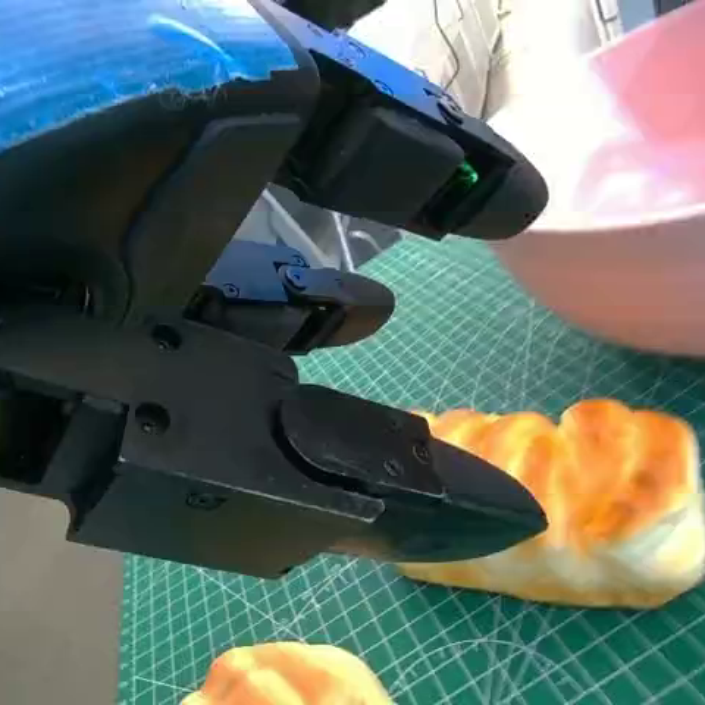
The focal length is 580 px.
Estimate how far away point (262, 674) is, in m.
0.16
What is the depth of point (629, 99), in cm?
30.0
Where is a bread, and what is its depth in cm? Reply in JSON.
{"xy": [582, 501], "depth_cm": 15.9}
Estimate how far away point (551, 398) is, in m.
0.25
